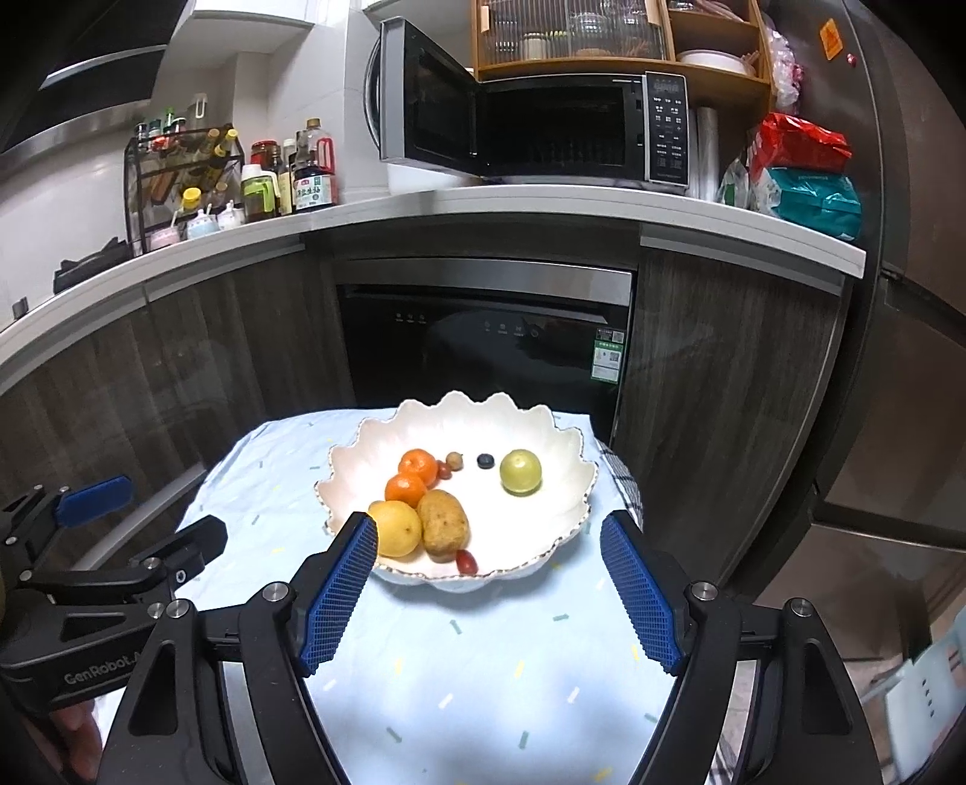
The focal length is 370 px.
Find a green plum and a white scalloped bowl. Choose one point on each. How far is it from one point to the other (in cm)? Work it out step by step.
Green plum: at (521, 473), depth ≈ 39.6 cm
White scalloped bowl: at (514, 532), depth ≈ 36.5 cm
Offset in the image plane ≈ 5.8 cm
Depth offset = 39.6 − 36.5 = 3.1 cm
Straight-line distance = √(offset in the image plane² + depth offset²) = √(5.8² + 3.1²) = 6.6 cm
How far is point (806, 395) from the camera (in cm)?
40.8
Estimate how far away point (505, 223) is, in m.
0.506
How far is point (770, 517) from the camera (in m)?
0.527
